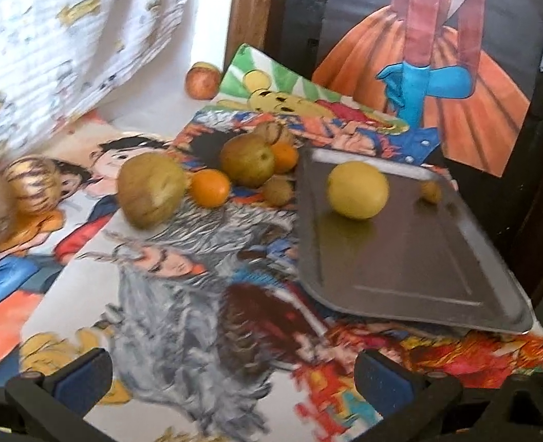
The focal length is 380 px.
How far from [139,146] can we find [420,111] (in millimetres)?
765

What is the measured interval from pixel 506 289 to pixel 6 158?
45.9cm

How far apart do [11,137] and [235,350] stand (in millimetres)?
263

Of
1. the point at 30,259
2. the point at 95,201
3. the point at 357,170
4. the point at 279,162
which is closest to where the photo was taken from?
the point at 30,259

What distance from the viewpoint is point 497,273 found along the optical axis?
0.311 m

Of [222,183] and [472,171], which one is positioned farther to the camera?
[472,171]

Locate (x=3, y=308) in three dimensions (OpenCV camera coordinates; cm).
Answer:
(-15.9, 4.9, 18.1)

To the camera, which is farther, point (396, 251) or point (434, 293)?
point (396, 251)

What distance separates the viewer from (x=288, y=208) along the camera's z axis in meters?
0.357

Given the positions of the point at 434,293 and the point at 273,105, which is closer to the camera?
the point at 434,293

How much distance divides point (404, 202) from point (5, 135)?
0.410 metres

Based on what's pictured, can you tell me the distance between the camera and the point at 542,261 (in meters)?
0.849

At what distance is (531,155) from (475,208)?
0.244 m

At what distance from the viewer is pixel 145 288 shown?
224 millimetres

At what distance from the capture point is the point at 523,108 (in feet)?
2.794

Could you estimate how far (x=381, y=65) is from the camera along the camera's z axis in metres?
0.883

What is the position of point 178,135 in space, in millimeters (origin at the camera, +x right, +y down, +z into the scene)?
(-117, -111, 468)

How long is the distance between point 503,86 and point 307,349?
38.55 inches

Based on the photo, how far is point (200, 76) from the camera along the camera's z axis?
625 mm

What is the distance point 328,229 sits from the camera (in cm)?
33.7

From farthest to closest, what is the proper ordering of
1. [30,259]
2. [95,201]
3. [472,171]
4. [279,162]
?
[472,171] > [279,162] > [95,201] > [30,259]

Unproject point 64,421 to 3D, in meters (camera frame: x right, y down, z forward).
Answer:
(-0.043, 0.042, 0.063)

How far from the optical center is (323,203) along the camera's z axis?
0.379 meters
